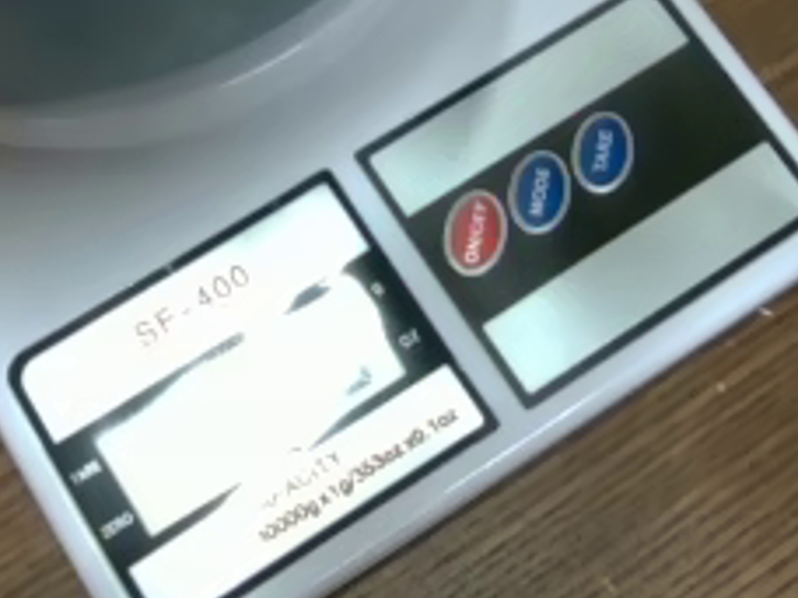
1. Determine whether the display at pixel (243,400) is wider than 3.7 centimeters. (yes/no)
Yes
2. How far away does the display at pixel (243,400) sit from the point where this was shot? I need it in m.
0.198 meters
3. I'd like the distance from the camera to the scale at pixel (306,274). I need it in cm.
20.4 centimeters
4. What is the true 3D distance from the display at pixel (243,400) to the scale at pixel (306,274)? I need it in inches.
1.0 inches
